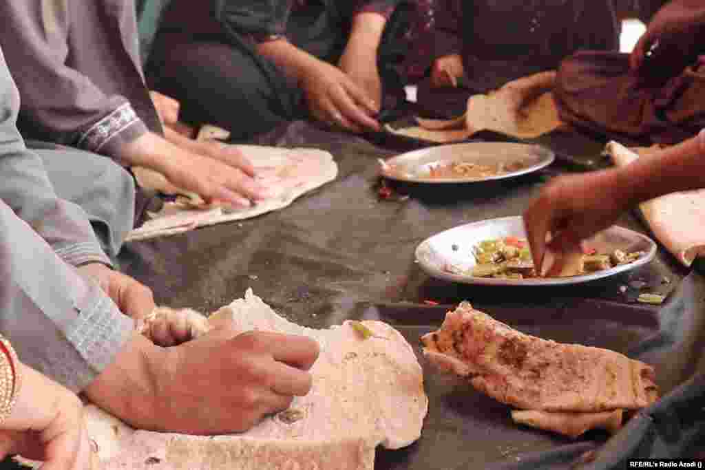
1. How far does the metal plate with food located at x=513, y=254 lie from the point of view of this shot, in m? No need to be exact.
1.3 metres
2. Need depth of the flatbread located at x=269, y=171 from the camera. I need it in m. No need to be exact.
1.7 metres
